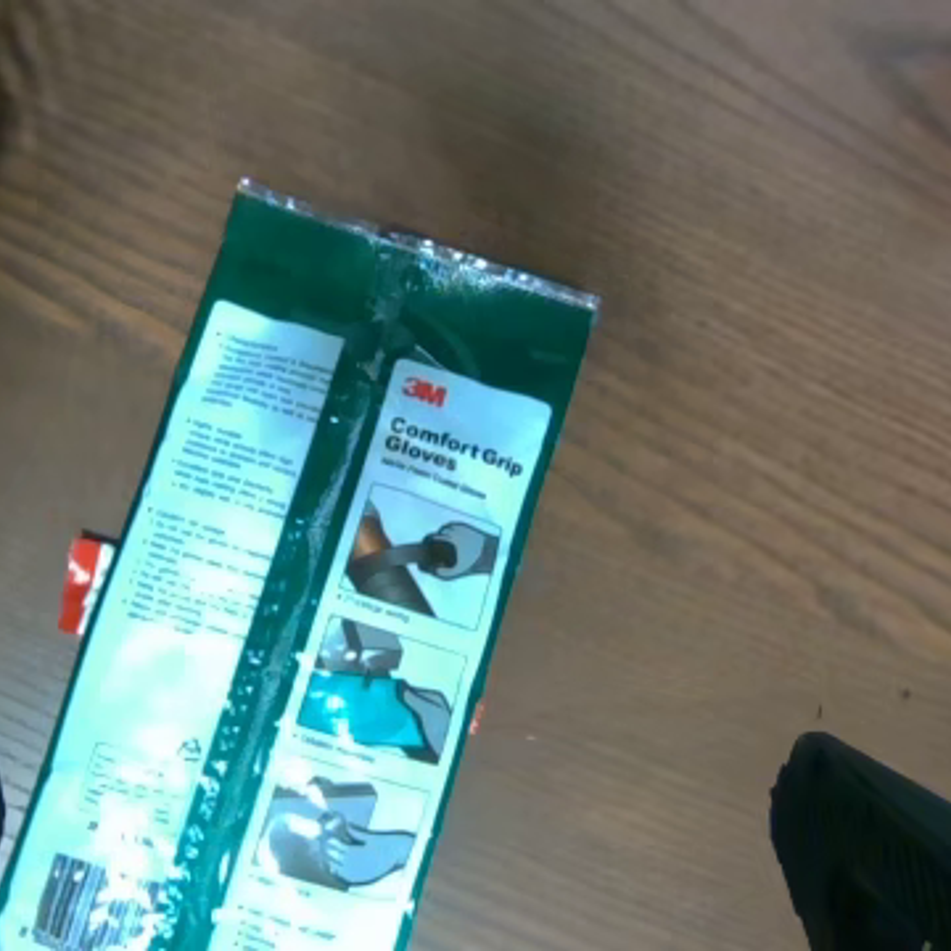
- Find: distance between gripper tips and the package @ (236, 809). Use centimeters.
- Around 21.0 cm to the package @ (236, 809).
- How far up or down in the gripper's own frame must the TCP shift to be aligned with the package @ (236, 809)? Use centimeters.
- The gripper should go 15.2 cm down.
